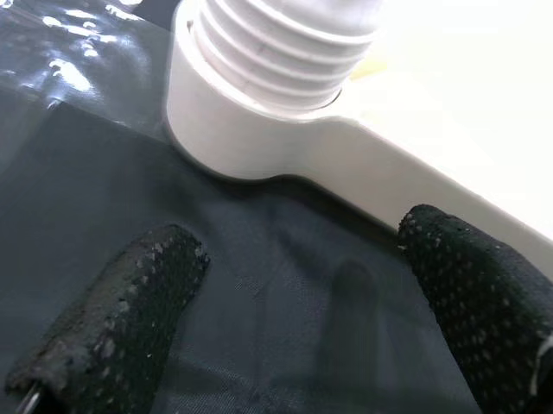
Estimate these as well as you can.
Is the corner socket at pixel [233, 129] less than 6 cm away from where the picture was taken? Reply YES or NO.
NO
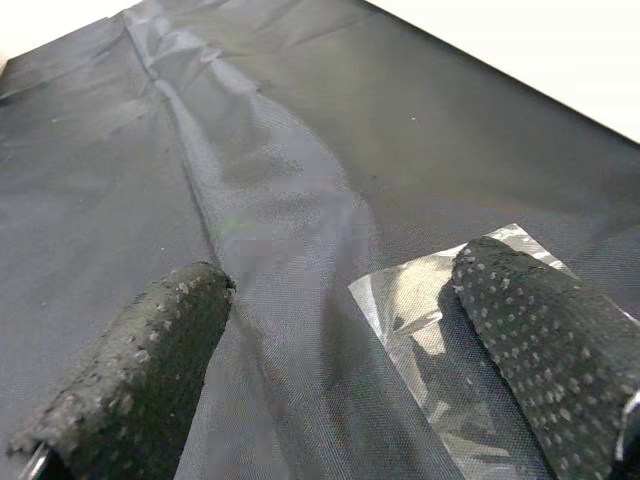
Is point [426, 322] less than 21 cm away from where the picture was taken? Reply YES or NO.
YES
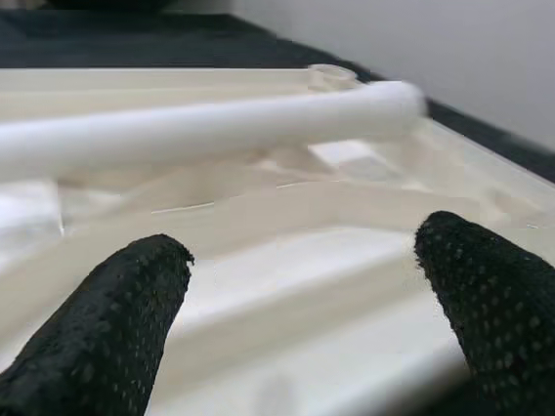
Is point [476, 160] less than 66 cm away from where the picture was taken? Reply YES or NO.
YES
